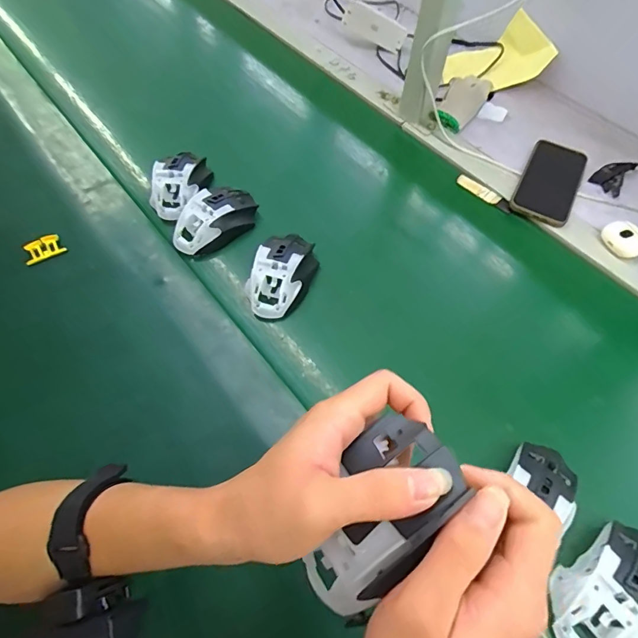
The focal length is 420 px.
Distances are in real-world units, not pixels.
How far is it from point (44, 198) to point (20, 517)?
414 mm

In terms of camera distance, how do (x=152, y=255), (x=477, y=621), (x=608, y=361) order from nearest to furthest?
(x=477, y=621)
(x=152, y=255)
(x=608, y=361)

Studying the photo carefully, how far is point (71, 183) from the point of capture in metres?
0.58

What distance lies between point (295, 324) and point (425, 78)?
28.71 inches

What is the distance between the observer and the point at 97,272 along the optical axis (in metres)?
0.52

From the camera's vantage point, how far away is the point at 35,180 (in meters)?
0.57

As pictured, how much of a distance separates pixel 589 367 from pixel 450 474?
68.2 centimetres

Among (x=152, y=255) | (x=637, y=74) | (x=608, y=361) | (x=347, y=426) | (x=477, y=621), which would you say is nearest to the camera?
(x=477, y=621)

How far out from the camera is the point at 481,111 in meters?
0.68

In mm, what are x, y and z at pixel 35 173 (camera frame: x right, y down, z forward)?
(-374, -193, 568)

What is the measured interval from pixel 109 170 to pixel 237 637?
1.909 ft

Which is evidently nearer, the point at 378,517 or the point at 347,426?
the point at 378,517

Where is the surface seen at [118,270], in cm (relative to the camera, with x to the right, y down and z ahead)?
(-24.1, -5.8, 51.7)

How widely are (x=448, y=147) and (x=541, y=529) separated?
0.58 m

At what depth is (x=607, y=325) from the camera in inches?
28.30

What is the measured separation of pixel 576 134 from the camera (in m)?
0.65

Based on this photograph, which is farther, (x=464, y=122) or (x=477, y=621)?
(x=464, y=122)

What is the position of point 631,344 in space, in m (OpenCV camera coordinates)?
(0.519, 0.042, 0.689)

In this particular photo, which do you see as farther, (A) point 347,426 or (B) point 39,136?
(B) point 39,136

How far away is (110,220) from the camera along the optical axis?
54.8 centimetres

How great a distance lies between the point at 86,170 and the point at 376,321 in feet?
2.45

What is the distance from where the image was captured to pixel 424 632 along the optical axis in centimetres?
17.3

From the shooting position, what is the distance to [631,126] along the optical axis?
65.7 centimetres
